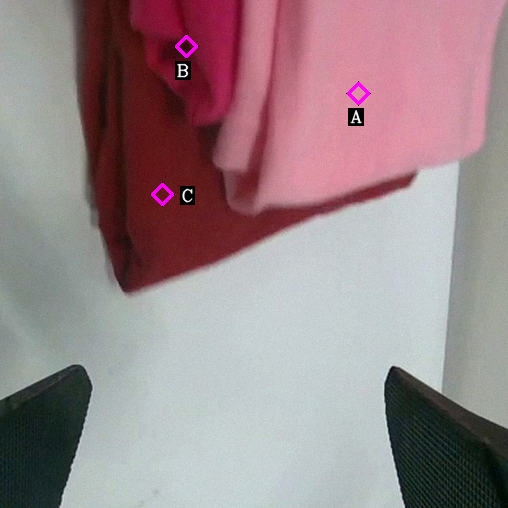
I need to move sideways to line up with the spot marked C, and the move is 3 cm to the left.
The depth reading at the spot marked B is 17 cm.
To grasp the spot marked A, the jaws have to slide right.
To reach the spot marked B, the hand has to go left.
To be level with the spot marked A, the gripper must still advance 11 cm.
